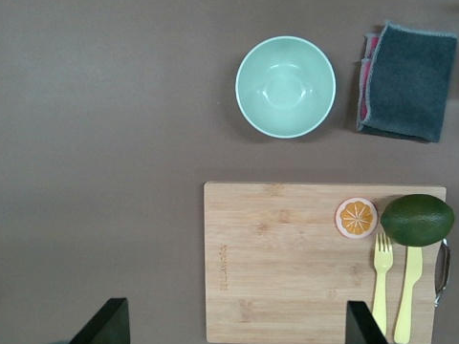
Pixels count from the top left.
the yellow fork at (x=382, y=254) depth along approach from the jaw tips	0.33 metres
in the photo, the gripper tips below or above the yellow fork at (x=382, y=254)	below
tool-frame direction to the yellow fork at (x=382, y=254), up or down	down
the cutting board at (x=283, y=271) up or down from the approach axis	down
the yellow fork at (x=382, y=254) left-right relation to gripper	right
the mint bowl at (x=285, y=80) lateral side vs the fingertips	right
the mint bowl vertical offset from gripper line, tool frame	up 0.14 metres
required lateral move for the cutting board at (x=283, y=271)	right
